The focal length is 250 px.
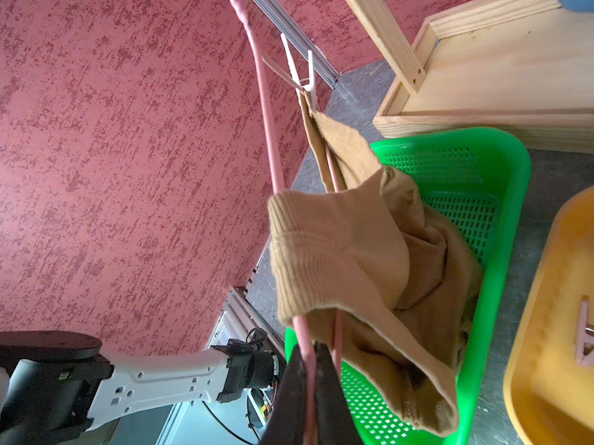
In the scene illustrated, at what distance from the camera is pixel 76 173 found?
555mm

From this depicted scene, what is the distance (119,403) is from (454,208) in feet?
1.628

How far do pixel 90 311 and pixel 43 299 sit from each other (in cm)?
8.9

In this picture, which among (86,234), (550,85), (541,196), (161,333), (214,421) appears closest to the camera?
(541,196)

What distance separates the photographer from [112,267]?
62.7 cm

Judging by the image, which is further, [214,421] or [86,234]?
[214,421]

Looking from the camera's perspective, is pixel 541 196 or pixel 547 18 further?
pixel 547 18

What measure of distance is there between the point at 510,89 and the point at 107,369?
64.3cm

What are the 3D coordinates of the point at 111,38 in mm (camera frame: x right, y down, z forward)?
(-391, -363, 538)

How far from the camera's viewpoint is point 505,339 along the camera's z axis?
287 millimetres

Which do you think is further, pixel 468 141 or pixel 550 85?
pixel 550 85

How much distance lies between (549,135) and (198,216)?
0.723 m

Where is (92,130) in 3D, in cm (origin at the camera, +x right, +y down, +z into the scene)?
(-44.0, -18.6, 55.3)

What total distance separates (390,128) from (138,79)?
1.867 ft

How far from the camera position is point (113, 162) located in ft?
1.917

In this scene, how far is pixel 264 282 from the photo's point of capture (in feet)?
2.266

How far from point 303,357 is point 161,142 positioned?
67.5 cm

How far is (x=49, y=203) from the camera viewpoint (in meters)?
0.544

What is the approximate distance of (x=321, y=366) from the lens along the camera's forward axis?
81 millimetres

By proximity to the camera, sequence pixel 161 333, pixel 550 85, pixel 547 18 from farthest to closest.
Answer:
pixel 161 333 > pixel 547 18 > pixel 550 85

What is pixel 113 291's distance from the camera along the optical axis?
2.100ft

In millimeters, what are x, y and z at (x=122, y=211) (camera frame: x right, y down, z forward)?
(-415, -25, 613)

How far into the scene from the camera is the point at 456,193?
38.3 cm
